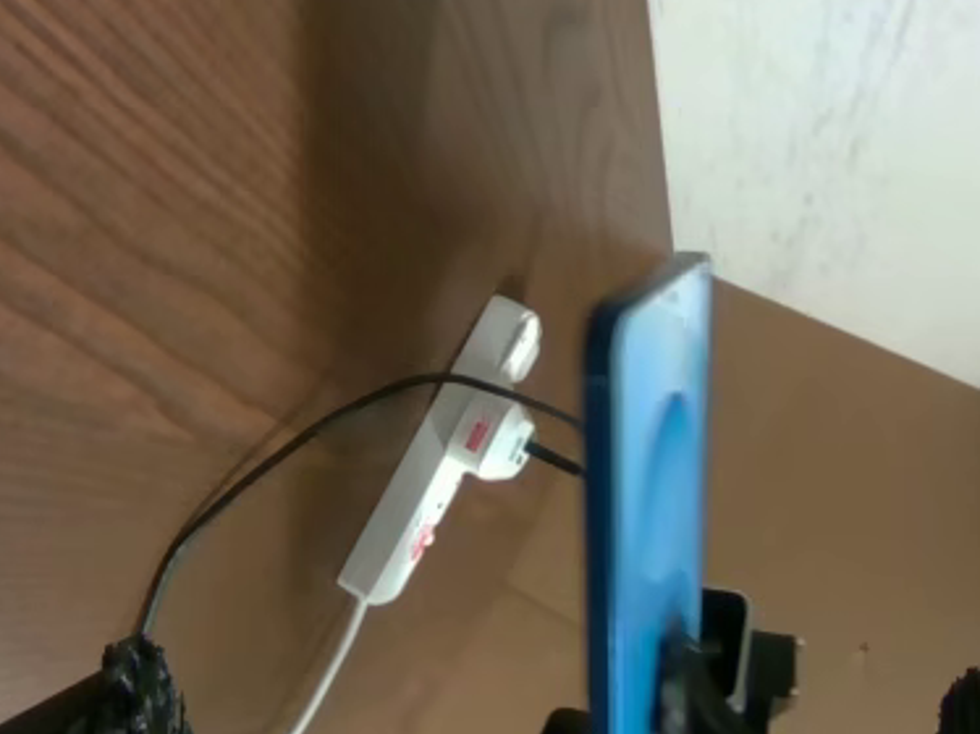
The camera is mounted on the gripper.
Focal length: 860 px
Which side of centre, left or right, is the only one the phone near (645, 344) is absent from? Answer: Left
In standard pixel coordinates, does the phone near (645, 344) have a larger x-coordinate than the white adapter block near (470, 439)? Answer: Yes
